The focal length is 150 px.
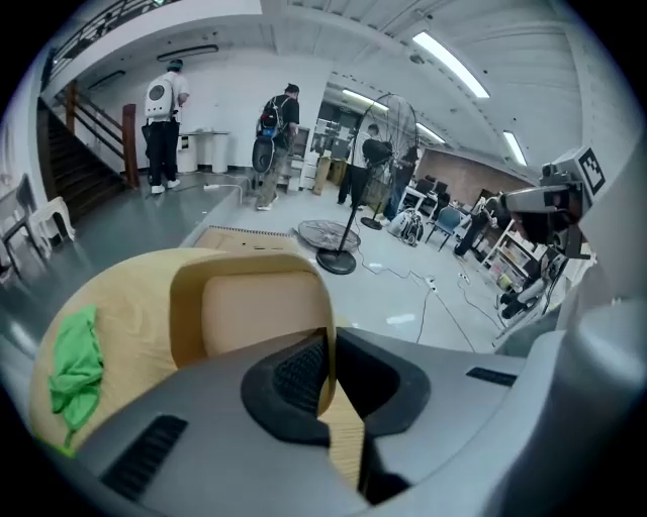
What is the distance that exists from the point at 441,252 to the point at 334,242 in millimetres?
2243

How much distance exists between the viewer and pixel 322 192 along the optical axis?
11.615 feet

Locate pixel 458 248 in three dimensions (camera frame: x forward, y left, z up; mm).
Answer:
(2647, -2843, 126)

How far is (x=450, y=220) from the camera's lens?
241.2 cm

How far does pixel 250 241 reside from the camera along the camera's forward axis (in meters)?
1.19

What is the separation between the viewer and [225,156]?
218.7cm

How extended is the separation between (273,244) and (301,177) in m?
2.28

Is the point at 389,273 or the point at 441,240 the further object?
the point at 441,240

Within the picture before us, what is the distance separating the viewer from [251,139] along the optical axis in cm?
236.8

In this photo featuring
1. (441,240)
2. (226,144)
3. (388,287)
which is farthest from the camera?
(441,240)

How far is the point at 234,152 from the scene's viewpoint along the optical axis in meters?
2.42

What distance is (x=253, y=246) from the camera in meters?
1.16

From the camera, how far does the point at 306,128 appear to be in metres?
2.44

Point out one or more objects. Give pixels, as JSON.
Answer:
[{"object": "beige container", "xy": [258, 309]}]

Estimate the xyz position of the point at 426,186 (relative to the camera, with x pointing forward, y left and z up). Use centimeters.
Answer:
(317.6, -248.6, 169.8)

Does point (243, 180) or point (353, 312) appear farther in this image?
point (243, 180)

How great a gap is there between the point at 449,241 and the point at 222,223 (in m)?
4.66

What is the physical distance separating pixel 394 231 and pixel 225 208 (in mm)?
2521
